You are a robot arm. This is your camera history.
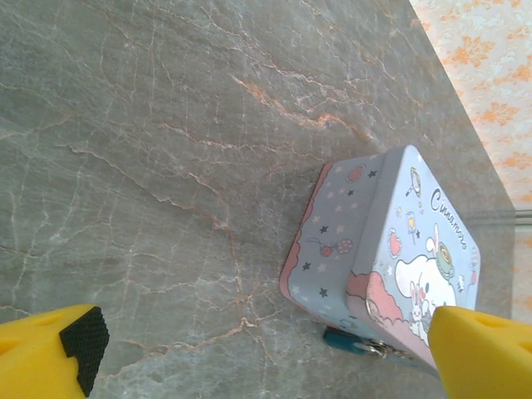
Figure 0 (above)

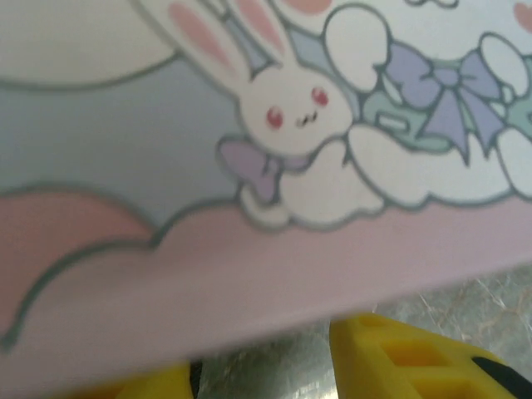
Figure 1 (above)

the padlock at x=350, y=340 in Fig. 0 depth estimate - 10.0 in
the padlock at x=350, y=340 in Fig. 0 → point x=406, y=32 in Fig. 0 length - 15.3 in
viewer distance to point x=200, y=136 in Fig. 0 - 8.1 in
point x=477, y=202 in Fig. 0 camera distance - 22.1 in
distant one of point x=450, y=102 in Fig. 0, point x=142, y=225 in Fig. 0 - Point x=450, y=102 in Fig. 0
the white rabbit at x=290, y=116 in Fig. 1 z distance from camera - 1.5 in
